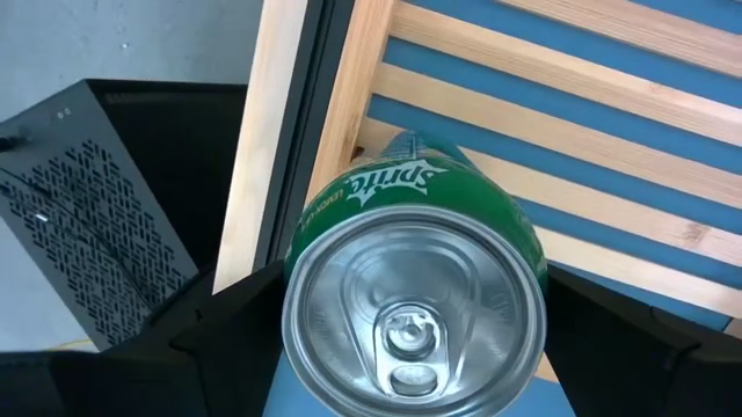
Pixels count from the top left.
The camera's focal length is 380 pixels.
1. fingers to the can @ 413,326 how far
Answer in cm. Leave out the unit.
3.1
